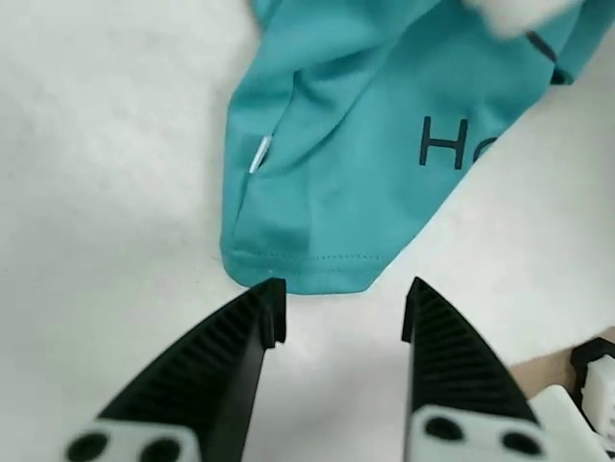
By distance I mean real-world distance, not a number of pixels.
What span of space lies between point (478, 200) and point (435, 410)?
12.1cm

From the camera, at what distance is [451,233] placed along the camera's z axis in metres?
0.186

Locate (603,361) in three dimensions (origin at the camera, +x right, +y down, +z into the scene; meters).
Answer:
(0.134, 0.059, 0.195)

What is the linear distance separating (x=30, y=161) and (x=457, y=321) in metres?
0.188

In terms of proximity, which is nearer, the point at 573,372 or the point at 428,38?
the point at 428,38

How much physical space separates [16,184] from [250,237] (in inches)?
4.40

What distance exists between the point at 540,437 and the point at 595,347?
0.512ft

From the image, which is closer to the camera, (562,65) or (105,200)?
(562,65)

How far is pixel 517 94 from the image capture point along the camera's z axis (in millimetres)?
156

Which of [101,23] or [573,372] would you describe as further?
[573,372]

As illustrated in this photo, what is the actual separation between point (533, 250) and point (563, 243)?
1.2cm

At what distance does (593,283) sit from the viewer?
0.187m

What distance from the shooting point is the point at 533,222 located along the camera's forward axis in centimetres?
18.1

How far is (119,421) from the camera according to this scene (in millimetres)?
79

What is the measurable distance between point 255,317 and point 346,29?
4.07 inches

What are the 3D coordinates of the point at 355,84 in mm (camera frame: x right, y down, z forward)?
(18, -55, 163)

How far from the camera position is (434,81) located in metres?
0.164

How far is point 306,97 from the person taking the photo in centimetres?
16.7

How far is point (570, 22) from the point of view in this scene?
14.5 cm

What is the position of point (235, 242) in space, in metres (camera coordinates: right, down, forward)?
(-0.029, 0.005, 0.180)

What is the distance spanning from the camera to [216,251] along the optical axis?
0.199 meters
